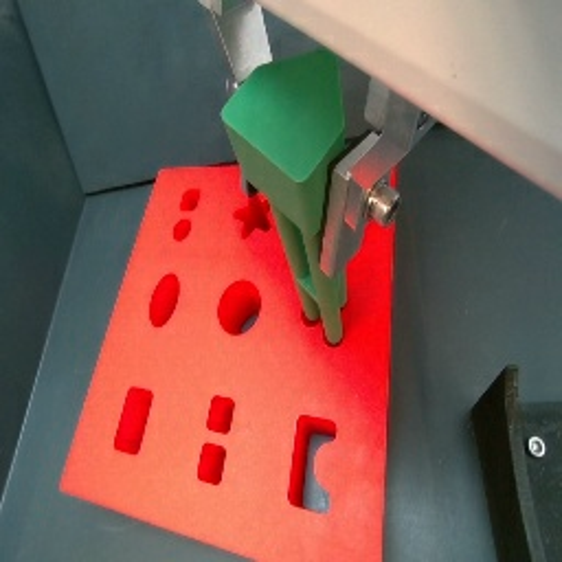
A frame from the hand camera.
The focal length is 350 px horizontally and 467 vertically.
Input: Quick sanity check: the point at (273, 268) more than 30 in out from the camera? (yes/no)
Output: No
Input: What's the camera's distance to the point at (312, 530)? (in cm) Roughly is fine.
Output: Around 20 cm
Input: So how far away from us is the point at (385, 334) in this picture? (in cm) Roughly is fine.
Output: Around 23 cm
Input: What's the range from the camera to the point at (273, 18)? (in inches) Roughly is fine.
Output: Around 13 in
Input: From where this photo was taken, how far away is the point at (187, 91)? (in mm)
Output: Around 376 mm
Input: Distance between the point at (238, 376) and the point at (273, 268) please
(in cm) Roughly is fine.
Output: Around 7 cm
